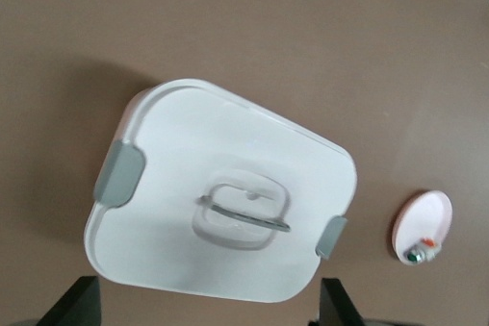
[INFO] width (the box at pixel (183, 239)): 237 mm.
[INFO] the box at pixel (183, 239) z distance from camera: 422 mm.
